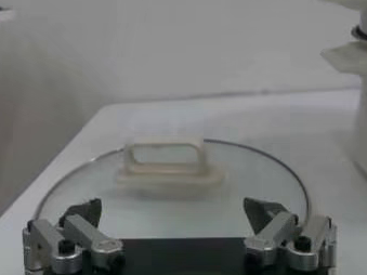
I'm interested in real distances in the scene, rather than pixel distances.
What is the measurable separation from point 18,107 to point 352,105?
0.661 m

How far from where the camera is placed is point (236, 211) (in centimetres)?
35.8

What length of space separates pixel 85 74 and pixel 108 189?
0.381 m

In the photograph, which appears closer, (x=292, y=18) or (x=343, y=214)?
(x=343, y=214)

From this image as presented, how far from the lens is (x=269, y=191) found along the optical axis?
1.263ft

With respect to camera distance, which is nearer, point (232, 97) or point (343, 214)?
point (343, 214)

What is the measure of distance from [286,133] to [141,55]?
0.326 meters

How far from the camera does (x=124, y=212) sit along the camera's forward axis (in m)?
0.367

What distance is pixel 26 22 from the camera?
2.246 feet

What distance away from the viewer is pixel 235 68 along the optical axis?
693 millimetres

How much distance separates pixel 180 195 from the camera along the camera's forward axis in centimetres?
39.0

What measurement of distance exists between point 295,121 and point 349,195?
20.8 cm

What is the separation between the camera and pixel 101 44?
27.28 inches

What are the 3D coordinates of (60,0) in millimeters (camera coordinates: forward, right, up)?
(664, -239, 267)

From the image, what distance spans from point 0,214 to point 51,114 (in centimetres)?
32.6

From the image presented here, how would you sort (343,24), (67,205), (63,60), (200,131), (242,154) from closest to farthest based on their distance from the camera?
(67,205)
(242,154)
(200,131)
(343,24)
(63,60)

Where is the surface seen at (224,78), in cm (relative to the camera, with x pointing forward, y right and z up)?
(70.1, 7.9, 11.6)

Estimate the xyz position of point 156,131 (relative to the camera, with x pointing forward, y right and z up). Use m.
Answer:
(0.576, -0.045, 0.010)

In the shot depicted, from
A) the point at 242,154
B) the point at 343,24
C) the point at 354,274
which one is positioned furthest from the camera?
the point at 343,24

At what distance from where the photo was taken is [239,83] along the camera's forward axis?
703 millimetres

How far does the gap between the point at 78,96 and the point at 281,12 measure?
434 mm

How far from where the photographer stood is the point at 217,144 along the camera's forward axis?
499 millimetres

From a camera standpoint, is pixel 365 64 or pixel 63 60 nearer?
pixel 365 64
